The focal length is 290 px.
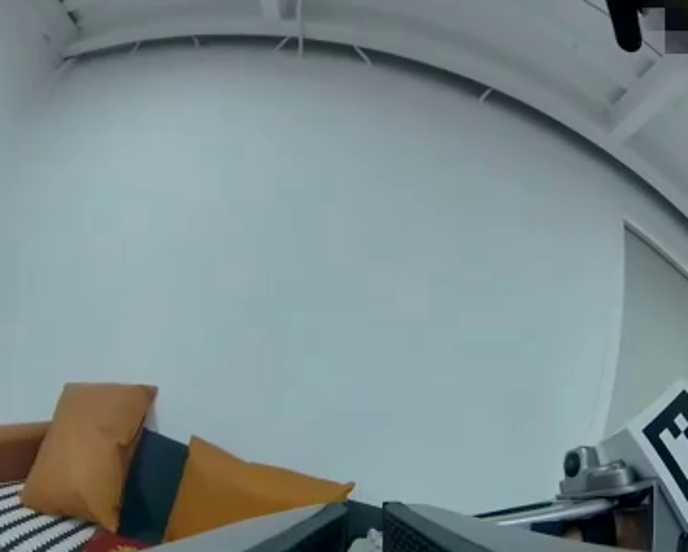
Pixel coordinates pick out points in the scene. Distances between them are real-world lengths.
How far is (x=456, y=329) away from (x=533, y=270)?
47.4 cm

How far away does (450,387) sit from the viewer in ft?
3.15

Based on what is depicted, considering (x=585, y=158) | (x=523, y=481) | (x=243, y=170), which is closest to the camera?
(x=523, y=481)

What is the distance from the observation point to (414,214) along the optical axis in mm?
1197

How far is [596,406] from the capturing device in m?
0.93

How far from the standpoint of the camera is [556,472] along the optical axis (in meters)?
0.84

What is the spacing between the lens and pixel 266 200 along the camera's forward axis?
120.5cm

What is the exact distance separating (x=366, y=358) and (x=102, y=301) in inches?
44.22

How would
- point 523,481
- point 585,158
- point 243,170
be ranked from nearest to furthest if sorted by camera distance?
1. point 523,481
2. point 243,170
3. point 585,158

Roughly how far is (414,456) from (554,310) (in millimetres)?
870

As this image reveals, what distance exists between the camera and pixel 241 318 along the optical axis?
1037 millimetres

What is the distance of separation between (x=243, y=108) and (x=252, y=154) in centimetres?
32.9

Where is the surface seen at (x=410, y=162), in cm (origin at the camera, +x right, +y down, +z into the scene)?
(28.3, -51.1, 129.1)

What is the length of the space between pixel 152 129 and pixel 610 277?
2.40 meters

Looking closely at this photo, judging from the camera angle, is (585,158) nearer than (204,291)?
No

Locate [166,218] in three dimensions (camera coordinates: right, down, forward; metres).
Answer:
(-0.749, -0.275, 1.185)

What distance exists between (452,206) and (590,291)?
0.78 meters

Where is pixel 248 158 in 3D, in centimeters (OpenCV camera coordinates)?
(-41.3, -52.6, 128.3)

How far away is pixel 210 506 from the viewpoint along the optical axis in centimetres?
60.7

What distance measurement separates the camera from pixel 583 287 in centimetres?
112.4

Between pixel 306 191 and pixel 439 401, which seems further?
pixel 306 191

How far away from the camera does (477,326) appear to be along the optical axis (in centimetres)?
104.4

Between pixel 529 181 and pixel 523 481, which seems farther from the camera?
pixel 529 181
